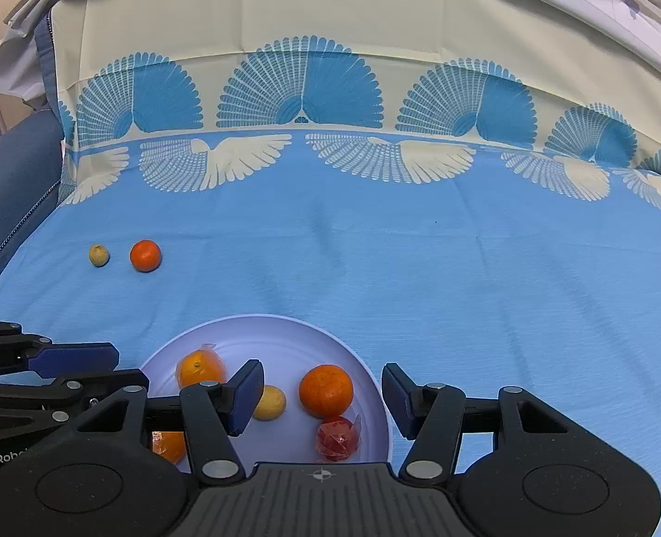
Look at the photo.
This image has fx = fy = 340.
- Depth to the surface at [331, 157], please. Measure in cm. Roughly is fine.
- ~51 centimetres
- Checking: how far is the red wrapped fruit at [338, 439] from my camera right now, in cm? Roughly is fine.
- ~20 centimetres
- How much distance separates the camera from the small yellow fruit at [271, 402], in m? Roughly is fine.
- ~0.22 metres
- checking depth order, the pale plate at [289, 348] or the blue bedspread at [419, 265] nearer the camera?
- The pale plate
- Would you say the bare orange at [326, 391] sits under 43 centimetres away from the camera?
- Yes
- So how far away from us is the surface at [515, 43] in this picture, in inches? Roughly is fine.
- ~18 inches
